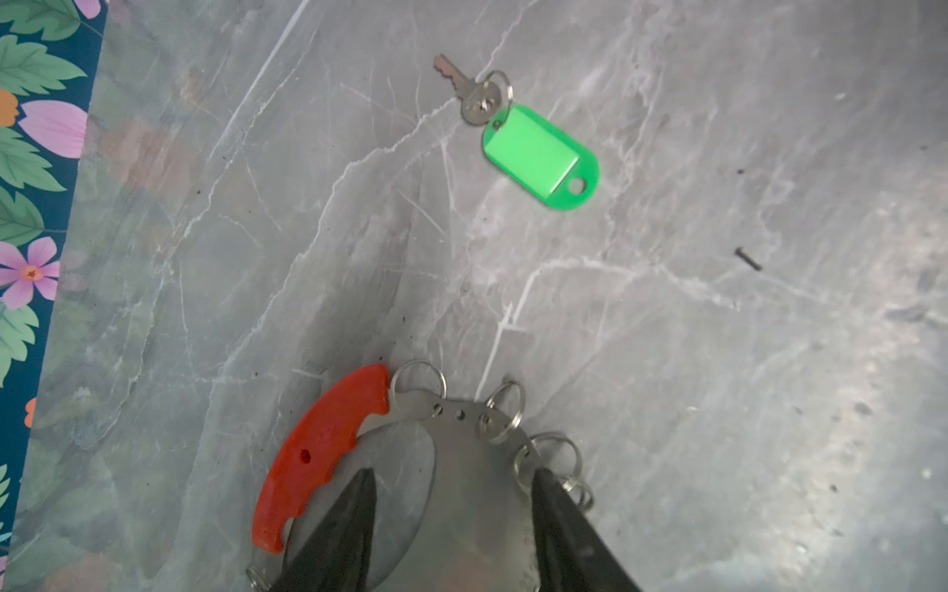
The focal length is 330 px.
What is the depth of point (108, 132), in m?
0.259
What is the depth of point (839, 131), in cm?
9.2
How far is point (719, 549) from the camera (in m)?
0.100
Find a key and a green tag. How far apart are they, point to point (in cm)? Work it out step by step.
Key: at (479, 95), depth ≈ 13.5 cm
Green tag: at (528, 146), depth ≈ 12.4 cm
Difference across the image ≈ 3.0 cm
Depth difference = 13.5 - 12.4 = 1.1 cm
Total distance = √(difference across the image² + depth difference²) = √(3.0² + 1.1²) = 3.2 cm
